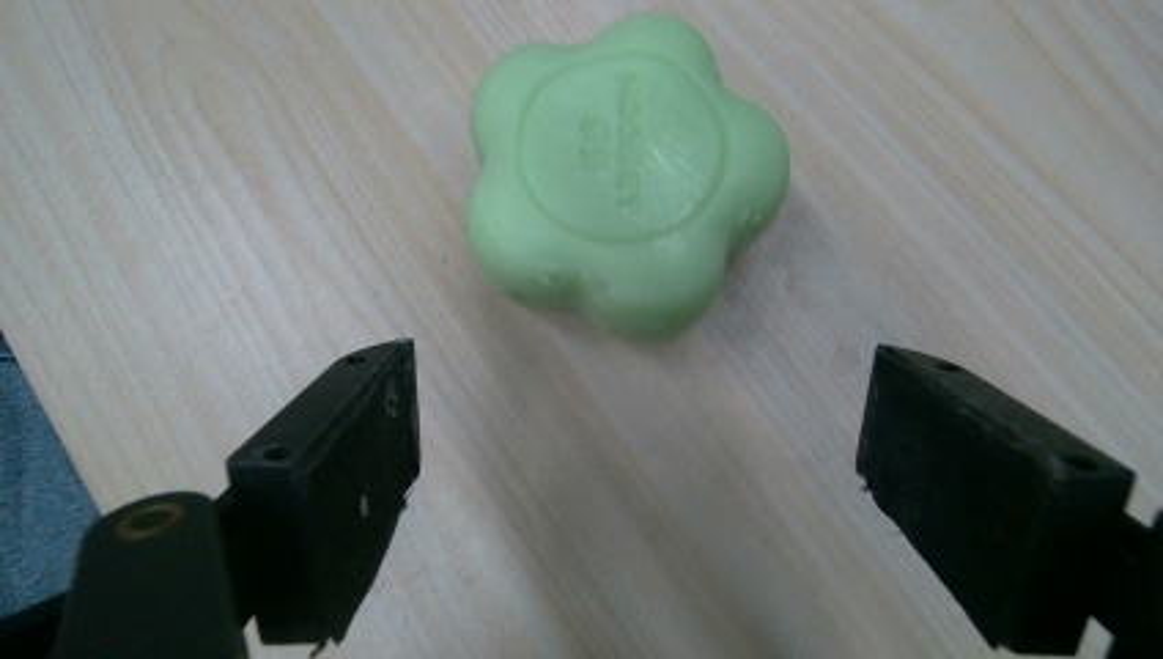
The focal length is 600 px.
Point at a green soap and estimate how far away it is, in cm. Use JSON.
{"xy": [632, 185], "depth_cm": 10.7}
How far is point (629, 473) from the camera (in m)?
0.136
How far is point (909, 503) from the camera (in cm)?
8.2
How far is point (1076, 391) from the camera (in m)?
0.137
